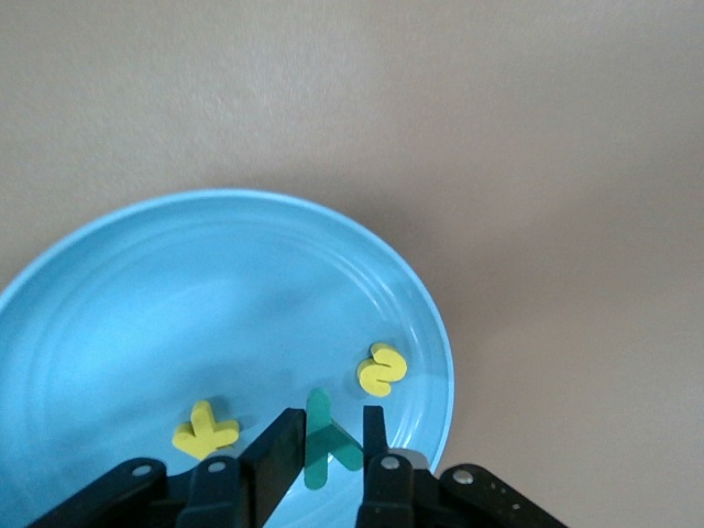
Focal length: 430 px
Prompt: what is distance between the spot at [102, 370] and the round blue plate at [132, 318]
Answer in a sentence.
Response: I get 1.0 in.

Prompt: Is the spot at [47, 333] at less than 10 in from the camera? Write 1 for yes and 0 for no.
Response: 1

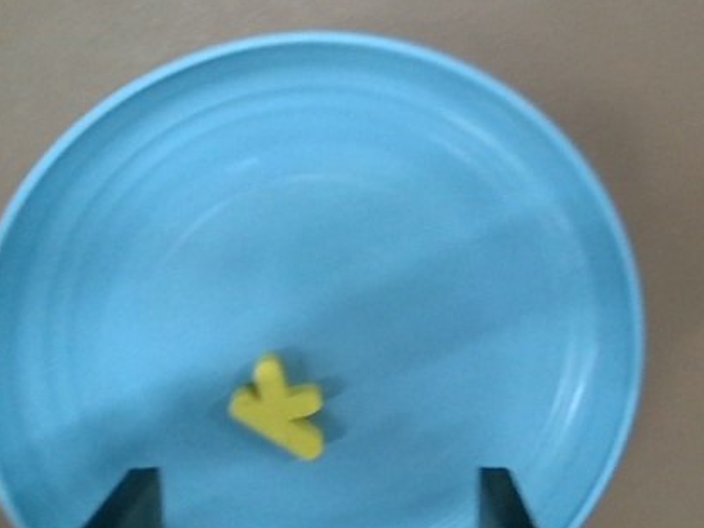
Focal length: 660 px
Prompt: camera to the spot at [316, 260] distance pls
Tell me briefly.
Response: Roughly 8.0 in from the viewpoint.

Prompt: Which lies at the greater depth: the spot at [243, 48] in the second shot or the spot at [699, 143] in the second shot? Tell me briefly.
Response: The spot at [699, 143] in the second shot.

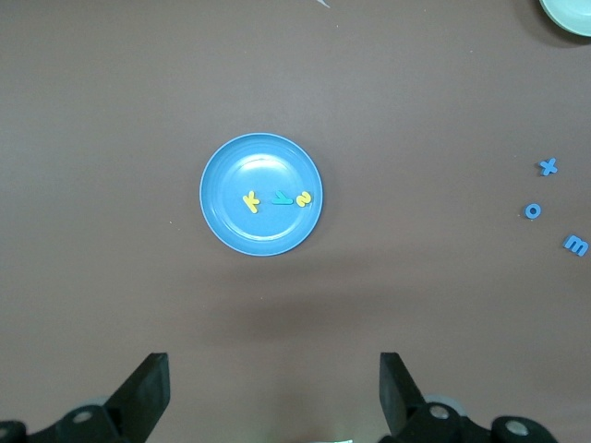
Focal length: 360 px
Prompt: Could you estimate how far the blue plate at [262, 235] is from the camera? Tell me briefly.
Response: Close to 23.6 in.

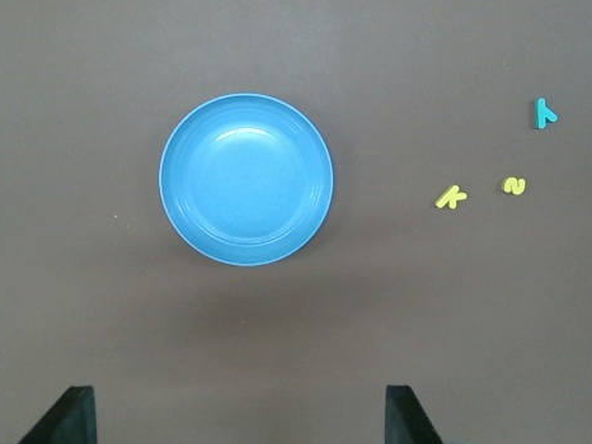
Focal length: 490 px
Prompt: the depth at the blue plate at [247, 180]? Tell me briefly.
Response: Maybe 22.6 in.

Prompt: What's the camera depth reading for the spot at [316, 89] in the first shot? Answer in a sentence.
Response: I'd say 7.3 in.

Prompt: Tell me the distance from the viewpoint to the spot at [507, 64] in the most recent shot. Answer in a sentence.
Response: It's roughly 22.4 in from the lens.

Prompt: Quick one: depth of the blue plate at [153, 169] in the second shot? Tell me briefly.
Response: About 7.5 in.

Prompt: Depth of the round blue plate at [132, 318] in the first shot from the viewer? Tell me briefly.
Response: 6.9 in or so.

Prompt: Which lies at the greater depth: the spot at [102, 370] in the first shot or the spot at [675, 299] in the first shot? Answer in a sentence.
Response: My answer is the spot at [675, 299] in the first shot.

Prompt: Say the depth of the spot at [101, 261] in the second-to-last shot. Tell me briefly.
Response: Close to 24.4 in.

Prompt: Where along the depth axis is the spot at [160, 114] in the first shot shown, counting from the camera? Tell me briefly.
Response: Close to 6.7 in.

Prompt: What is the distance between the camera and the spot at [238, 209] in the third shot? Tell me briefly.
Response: Roughly 23.4 in from the viewpoint.

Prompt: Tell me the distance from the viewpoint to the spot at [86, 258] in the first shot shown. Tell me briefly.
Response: 6.3 in.

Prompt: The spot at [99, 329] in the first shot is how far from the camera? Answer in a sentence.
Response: The depth is 6.8 in.

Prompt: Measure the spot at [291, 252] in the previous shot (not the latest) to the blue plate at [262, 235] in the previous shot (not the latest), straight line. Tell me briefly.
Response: Approximately 2.2 in.

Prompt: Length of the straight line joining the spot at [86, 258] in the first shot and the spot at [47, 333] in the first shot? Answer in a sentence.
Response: I'd say 1.4 in.

